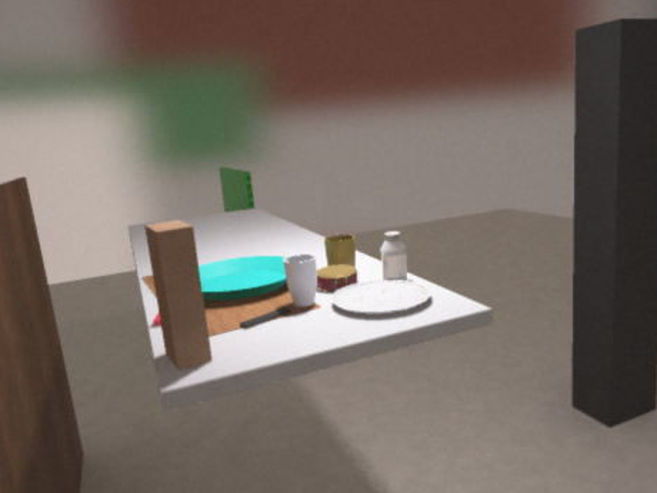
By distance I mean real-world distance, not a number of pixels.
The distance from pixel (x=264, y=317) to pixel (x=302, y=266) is 4.3 inches.
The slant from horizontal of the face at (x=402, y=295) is 2 degrees.
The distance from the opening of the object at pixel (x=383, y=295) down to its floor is 0.4 inches.
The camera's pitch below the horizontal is 13 degrees.
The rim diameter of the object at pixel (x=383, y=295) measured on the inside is 6.7 inches.
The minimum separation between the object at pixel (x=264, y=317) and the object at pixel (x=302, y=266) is 0.9 inches.
